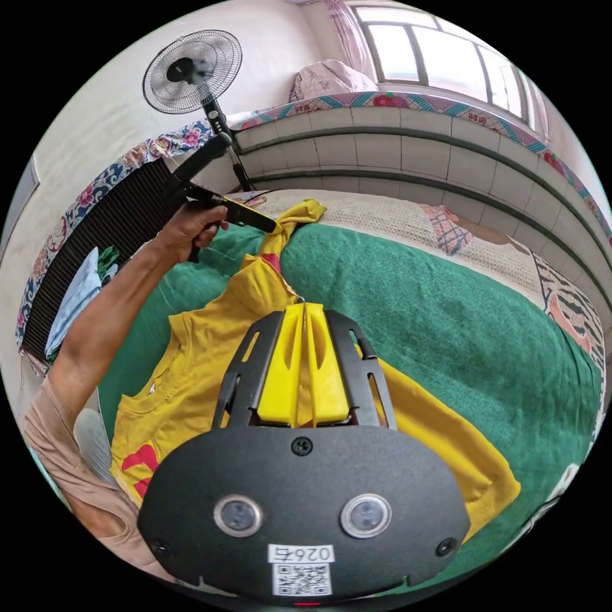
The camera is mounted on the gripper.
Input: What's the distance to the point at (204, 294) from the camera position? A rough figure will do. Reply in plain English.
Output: 424 mm.
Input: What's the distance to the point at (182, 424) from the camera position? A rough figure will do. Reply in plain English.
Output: 233 mm.
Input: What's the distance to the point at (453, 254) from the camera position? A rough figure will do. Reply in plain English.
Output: 324 mm.
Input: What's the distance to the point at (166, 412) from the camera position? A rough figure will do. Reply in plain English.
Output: 247 mm.
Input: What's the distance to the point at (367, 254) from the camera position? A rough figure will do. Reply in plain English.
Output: 333 mm.
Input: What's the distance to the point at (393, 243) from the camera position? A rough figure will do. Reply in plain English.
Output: 337 mm.
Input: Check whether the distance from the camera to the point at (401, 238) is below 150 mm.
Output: no
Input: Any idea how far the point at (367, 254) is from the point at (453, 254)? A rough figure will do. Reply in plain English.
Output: roughly 223 mm
